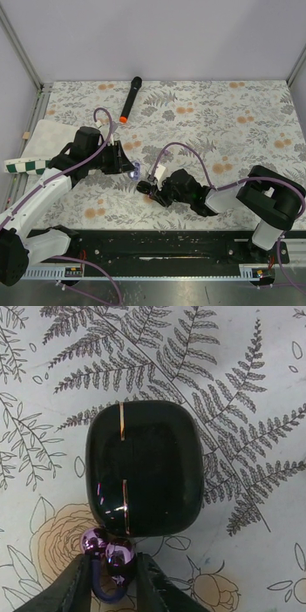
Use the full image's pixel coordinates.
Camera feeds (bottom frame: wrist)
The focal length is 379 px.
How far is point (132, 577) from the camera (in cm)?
14.2
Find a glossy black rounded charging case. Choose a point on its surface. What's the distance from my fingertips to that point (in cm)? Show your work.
Where the fingertips would meet: pixel (112, 563), depth ≈ 14.9 cm
Glossy black rounded charging case: pixel (145, 468), depth ≈ 13.8 cm
Forward = object depth - fingertip depth = 13.8 - 14.9 = -1.1 cm
Right of the fingertips ≈ 1.2 cm
Down from the fingertips ≈ -3.6 cm
Straight-line distance = √(forward² + right² + down²) = √((-1.1)² + 1.2² + (-3.6)²) = 4.0 cm
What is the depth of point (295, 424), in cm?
16.0
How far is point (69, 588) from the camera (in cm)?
10.5
